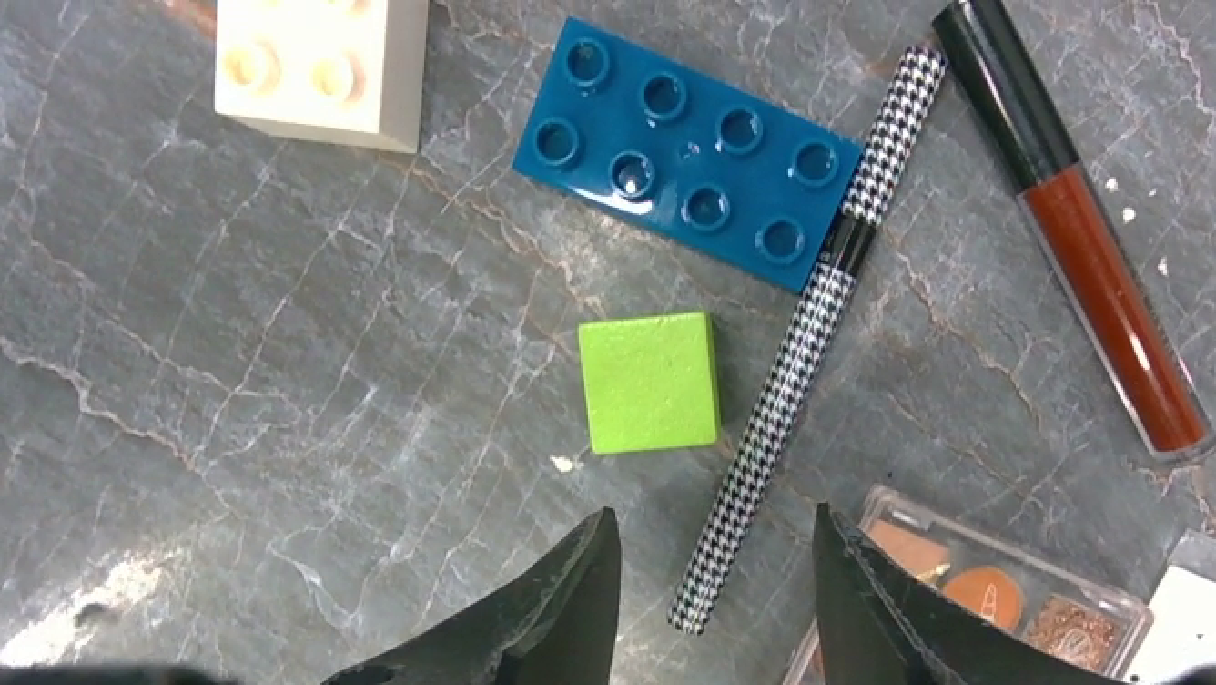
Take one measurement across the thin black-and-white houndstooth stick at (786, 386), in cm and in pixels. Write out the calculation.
True size ≈ 13.2 cm
Edges: (684, 629), (929, 50)
Size in the image = √((929 − 684)² + (629 − 50)²) = 629 px
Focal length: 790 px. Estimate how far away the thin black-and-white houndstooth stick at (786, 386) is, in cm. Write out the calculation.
Distance = focal length × true size / size in the image = 790 × 13.2 / 629 = 16.6 cm
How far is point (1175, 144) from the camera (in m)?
0.163
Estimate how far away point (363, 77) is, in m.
0.146
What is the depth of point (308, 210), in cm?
16.7
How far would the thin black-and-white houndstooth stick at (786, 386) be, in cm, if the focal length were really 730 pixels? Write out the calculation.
Distance = focal length × true size / size in the image = 730 × 13.2 / 629 = 15.3 cm
